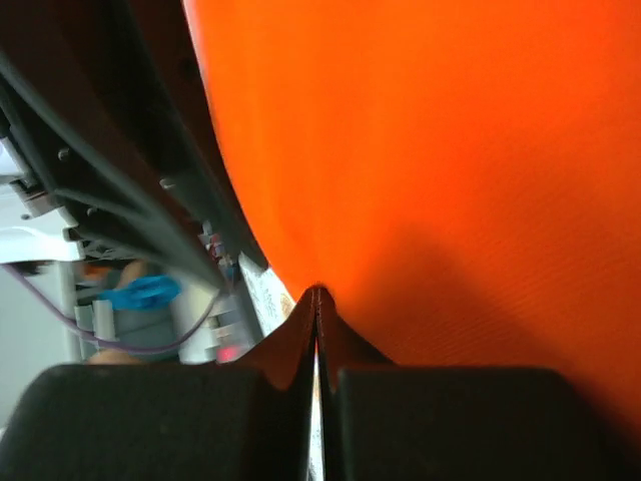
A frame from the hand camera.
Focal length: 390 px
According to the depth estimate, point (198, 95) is 15.0 centimetres from the camera.
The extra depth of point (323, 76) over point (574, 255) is 4.6 centimetres.
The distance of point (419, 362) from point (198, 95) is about 12.4 centimetres.
